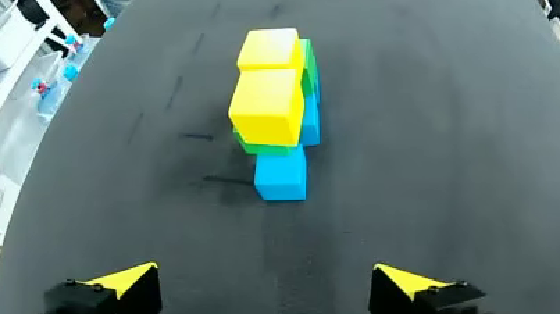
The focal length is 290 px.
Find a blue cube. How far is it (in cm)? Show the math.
Pixel: (280, 179)
Opposite edges: (256, 173), (306, 173)
Apparent size = 306 - 256 = 50 px
True size ≈ 3.2 cm
Depth = focal length · true size / apparent size = 290 · 3.2 / 50 = 18.6 cm
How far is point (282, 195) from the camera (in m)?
0.20
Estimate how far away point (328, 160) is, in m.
0.21
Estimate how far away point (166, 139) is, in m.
0.26
